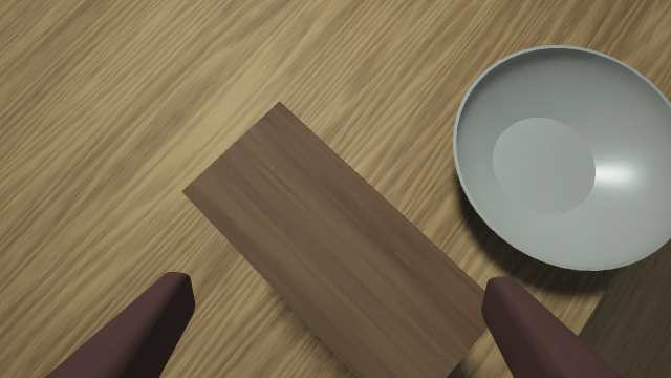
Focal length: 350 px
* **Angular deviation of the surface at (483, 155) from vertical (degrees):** 60°
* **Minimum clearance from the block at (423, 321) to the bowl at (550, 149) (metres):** 0.052 m
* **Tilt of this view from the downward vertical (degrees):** 13°
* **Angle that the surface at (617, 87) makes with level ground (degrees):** 47°
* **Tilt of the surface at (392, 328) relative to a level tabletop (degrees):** 0°
